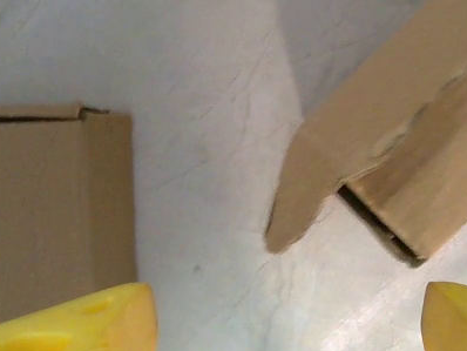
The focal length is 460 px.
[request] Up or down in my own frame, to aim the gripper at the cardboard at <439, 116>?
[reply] up
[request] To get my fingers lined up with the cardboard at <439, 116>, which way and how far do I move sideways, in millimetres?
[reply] 38 mm to the right
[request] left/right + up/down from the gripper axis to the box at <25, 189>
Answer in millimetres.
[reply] 126 mm to the left and 49 mm down
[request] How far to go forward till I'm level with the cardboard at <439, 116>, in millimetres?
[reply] 37 mm
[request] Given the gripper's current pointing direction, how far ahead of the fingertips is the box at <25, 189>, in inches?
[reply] 4.7 in
